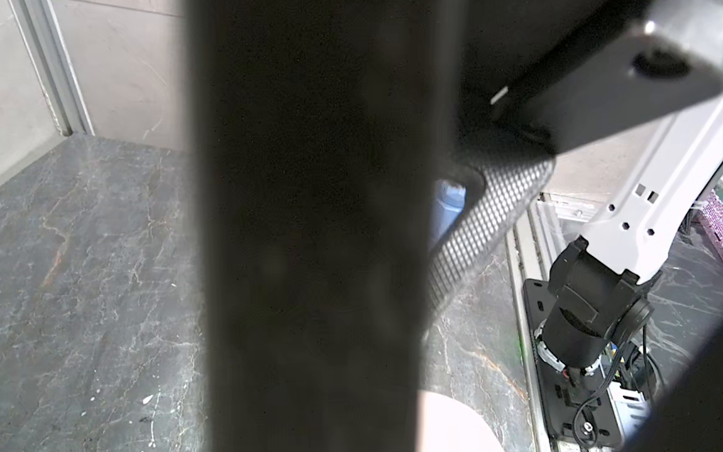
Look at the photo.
The range from the camera to the point at (x=440, y=376) is 0.435 m.
The range from the camera to the point at (x=517, y=368) is 0.449 m.
The range from the camera to the point at (x=622, y=410) is 0.419 m.
The range from the camera to the point at (x=608, y=295) is 0.365 m.
The range from the camera to the point at (x=8, y=336) is 0.438 m.
The range from the camera to the point at (x=4, y=377) is 0.405 m.
Looking through the camera, the point at (x=153, y=434) is about 0.375 m away.
The Euclidean distance from the point at (x=153, y=434) to the point at (x=440, y=376) measures 0.272 m.
